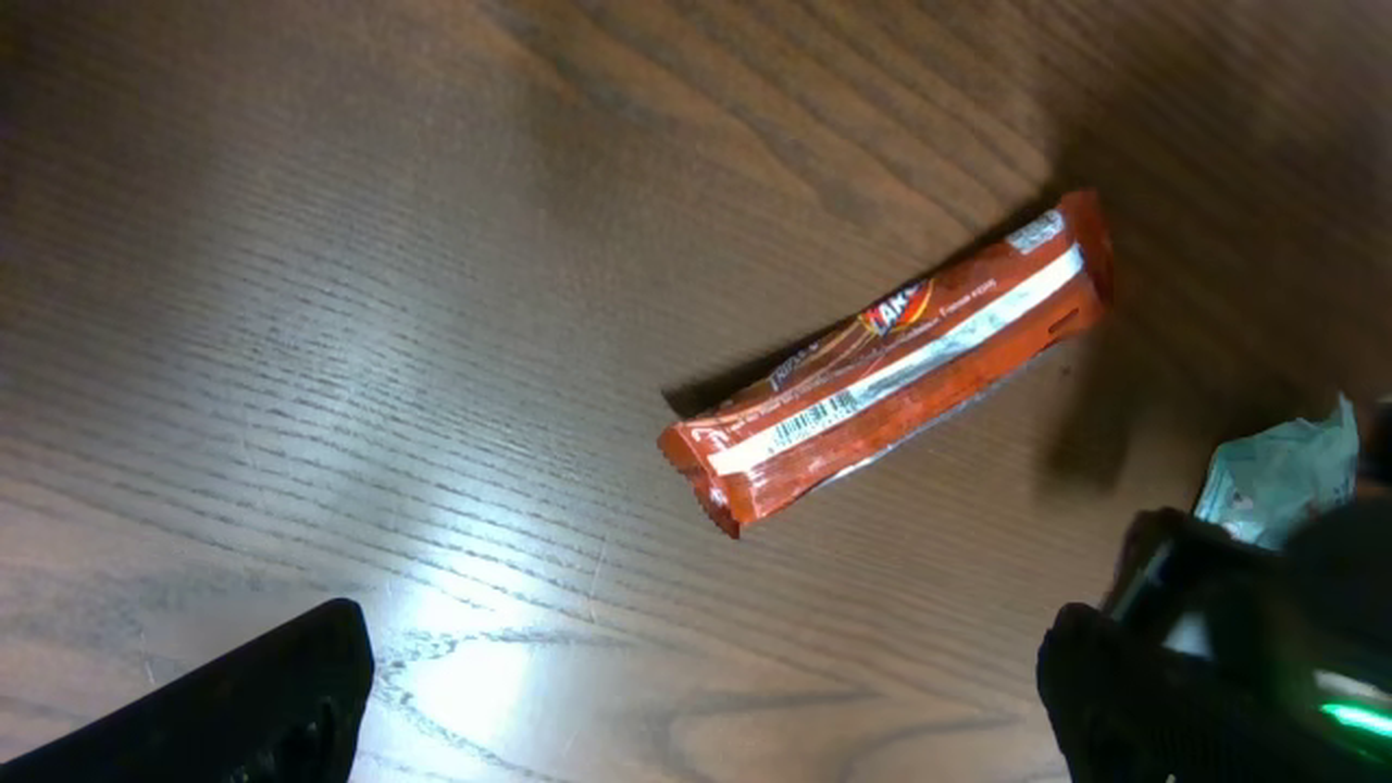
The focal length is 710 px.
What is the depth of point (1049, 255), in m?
0.25
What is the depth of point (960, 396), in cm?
24.6
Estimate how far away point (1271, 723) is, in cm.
6.2
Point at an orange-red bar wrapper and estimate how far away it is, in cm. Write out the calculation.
Location: (964, 325)
Edge pixels: (695, 488), (1107, 242)
Span in the image = sqrt((1107 - 695)^2 + (488 - 242)^2) = 480 px
Real span: about 17.2 cm
Distance from the camera = focal length * real span / span in the image = 710 * 17.2 / 480 = 25.4 cm
